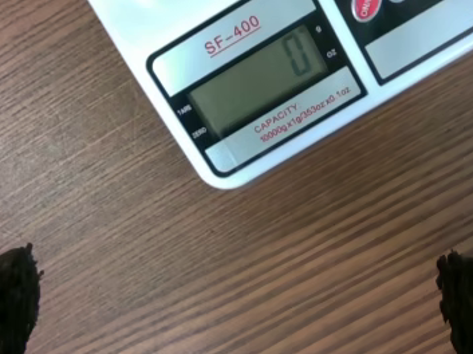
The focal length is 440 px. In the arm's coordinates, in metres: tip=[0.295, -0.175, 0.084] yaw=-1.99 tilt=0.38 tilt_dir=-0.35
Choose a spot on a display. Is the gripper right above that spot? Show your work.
Display: pixel (286, 65)
Going straight down, the gripper lands at: (254, 184)
Offset right in the image ≈ 0.012 m
Offset up in the image ≈ 0.049 m
Image right, in the arm's axes = (cos(yaw), sin(yaw)) = (cos(-1.99), sin(-1.99)) = (-0.407, -0.913)
Image up, in the arm's axes = (-sin(yaw), cos(yaw)) = (0.913, -0.407)
Move = offset right × image right + offset up × image up = 0.012 × (-0.407, -0.913) + 0.049 × (0.913, -0.407) = (0.040, -0.031) m
Target = tip + move = (0.295, -0.175) + (0.040, -0.031) = (0.335, -0.206) m
Distance to move = √(0.040² + (-0.031)²) = 0.051 m
Lined up (within 0.02 m)? 0.051 ≥ 0.02, so no
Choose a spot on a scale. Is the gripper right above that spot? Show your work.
Scale: pixel (278, 28)
Going straight down, the gripper lands at: (254, 184)
Offset right in the image ≈ 0.009 m
Offset up in the image ≈ 0.063 m
Image right, in the arm's axes = (cos(yaw), sin(yaw)) = (cos(-1.99), sin(-1.99)) = (-0.407, -0.913)
Image up, in the arm's axes = (-sin(yaw), cos(yaw)) = (0.913, -0.407)
Move = offset right × image right + offset up × image up = 0.009 × (-0.407, -0.913) + 0.063 × (0.913, -0.407) = (0.054, -0.034) m
Target = tip + move = (0.295, -0.175) + (0.054, -0.034) = (0.349, -0.209) m
Distance to move = √(0.054² + (-0.034)²) = 0.064 m
Lined up (within 0.02 m)? 0.064 ≥ 0.02, so no
